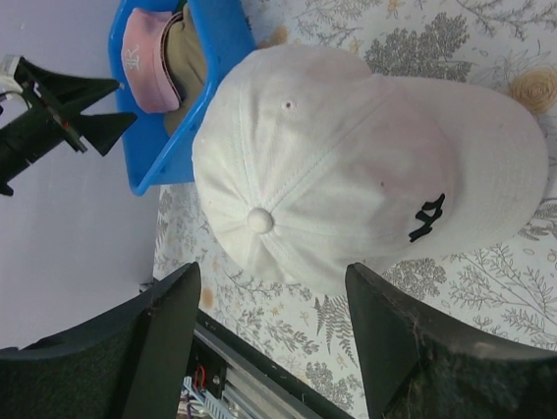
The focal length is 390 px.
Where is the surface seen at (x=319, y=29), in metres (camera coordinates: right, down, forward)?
(0.055, -0.240, 0.513)

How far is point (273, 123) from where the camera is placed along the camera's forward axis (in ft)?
0.735

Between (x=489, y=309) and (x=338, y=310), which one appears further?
(x=338, y=310)

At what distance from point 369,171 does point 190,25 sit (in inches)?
19.21

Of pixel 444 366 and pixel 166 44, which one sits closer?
pixel 444 366

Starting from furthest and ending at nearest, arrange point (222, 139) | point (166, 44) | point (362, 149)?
point (166, 44) → point (222, 139) → point (362, 149)

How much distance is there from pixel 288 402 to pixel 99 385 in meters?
0.534

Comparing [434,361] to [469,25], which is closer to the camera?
[434,361]

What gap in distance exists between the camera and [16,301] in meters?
0.788

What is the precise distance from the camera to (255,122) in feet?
0.751

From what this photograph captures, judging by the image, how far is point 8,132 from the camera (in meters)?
0.481

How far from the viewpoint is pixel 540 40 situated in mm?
319

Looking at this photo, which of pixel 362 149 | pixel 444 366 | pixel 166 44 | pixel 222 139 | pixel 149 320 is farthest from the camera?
pixel 166 44

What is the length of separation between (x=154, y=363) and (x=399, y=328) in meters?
0.058

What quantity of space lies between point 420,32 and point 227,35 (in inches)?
10.61

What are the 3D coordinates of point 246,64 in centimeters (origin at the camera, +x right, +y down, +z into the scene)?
(-2.2, -9.7, 25.8)

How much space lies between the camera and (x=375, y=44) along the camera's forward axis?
44.5cm

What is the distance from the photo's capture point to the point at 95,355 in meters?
0.063

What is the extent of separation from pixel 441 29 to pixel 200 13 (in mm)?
306

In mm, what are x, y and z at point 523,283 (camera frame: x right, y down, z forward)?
(206, 62, 321)

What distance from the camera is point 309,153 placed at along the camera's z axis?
0.707 ft

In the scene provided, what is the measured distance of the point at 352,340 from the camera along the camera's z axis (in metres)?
0.455
